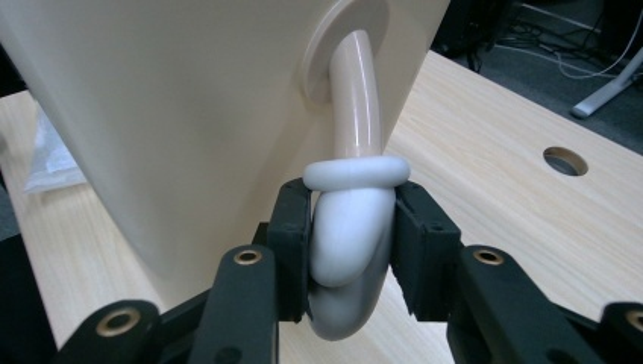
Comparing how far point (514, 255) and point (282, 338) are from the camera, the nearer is point (282, 338).
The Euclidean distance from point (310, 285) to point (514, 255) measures 295 mm.
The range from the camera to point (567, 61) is 1762 mm.
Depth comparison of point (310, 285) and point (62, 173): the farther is point (62, 173).
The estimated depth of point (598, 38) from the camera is 1794 mm.
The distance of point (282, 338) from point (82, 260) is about 196 mm.
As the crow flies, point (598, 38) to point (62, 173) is 2439 mm.
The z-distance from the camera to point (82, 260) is 294 mm.
